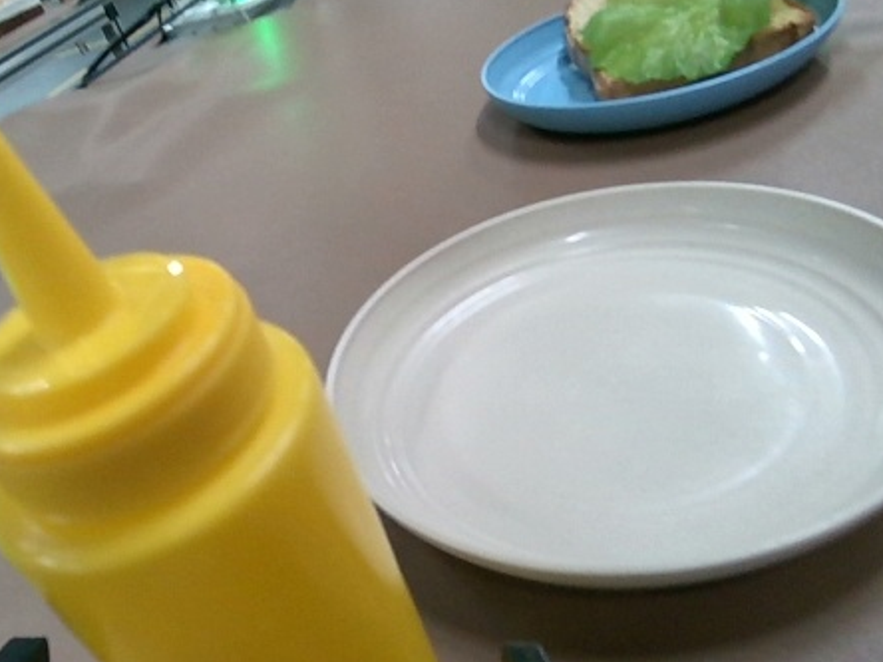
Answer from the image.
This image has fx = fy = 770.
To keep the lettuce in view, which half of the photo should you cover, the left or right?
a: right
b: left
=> b: left
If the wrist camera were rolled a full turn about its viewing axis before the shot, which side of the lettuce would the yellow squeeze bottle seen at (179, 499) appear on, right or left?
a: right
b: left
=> b: left
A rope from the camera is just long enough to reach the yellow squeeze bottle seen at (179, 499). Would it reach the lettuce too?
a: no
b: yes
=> a: no
